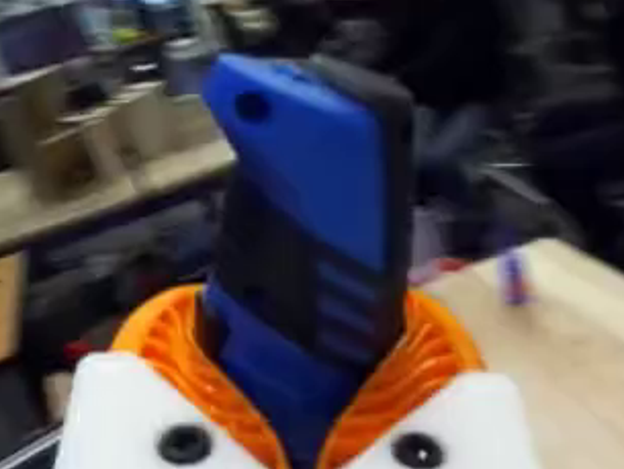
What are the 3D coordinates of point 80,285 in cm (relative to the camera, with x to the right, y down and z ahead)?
(-38.3, 8.5, 122.5)

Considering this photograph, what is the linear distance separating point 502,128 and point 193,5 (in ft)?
10.731

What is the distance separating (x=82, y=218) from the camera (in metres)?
1.873

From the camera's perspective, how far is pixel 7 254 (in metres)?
1.793

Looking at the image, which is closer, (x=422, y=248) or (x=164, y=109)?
(x=422, y=248)

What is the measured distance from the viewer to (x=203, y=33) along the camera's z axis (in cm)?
555.3

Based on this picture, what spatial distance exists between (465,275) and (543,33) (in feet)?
8.351

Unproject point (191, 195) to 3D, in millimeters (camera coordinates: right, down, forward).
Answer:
(-336, -108, 2067)

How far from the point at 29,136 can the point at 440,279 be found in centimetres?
144.4

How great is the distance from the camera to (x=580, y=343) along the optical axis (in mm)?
838

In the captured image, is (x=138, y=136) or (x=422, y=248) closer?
(x=422, y=248)

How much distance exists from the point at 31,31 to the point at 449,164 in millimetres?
2899

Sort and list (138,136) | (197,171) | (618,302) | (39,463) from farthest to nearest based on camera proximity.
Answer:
1. (138,136)
2. (197,171)
3. (618,302)
4. (39,463)

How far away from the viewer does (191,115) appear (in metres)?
2.357

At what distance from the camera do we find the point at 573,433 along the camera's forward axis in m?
0.715

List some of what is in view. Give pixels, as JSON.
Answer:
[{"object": "blue screwdriver", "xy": [307, 261]}]

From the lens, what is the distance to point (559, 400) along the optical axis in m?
0.758

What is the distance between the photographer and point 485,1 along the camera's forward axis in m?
2.721
